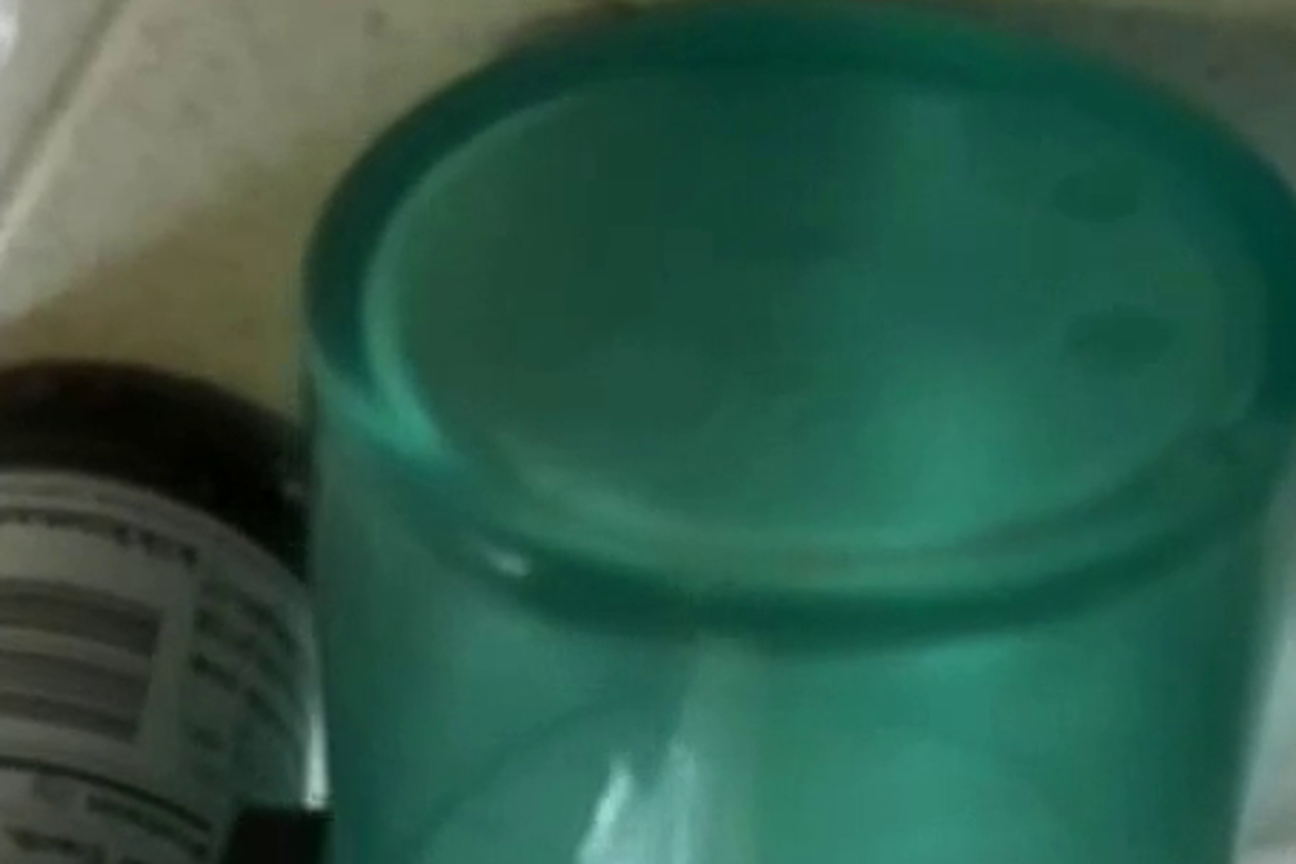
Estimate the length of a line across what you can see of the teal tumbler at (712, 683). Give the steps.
True size ~ 6.7 cm
Opposite edges: (324, 683), (1263, 683)
Size in pixels = 1263 - 324 = 939 px
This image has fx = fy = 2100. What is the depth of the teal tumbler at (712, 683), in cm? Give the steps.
Depth = focal length * true size / size in pixels = 2100 * 6.7 / 939 = 15.0 cm
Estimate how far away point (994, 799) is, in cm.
13.9
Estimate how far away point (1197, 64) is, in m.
0.160
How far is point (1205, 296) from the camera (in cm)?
13.8
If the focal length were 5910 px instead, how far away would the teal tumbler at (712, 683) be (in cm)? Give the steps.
Depth = focal length * true size / size in pixels = 5910 * 6.7 / 939 = 42.2 cm
